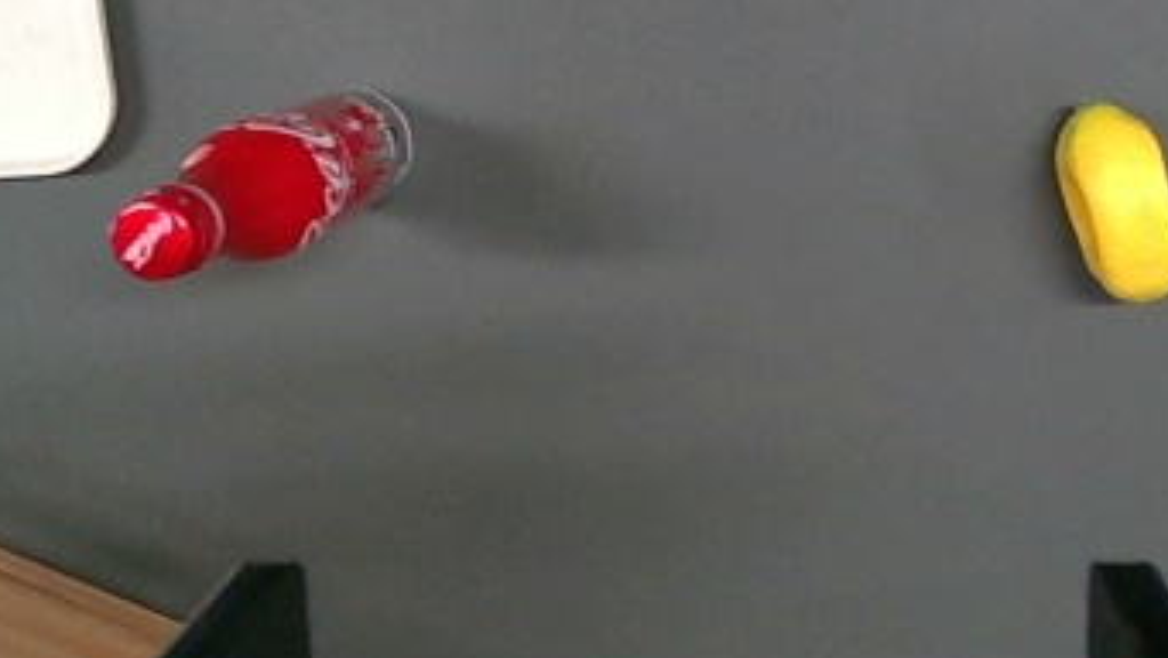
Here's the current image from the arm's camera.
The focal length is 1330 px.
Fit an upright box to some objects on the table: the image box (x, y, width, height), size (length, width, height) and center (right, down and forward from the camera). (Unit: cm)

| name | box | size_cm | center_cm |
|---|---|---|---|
| red soda bottle | [110, 89, 301, 192] | [4.8, 4.5, 18.2] | [-10.7, -6.0, 50.6] |

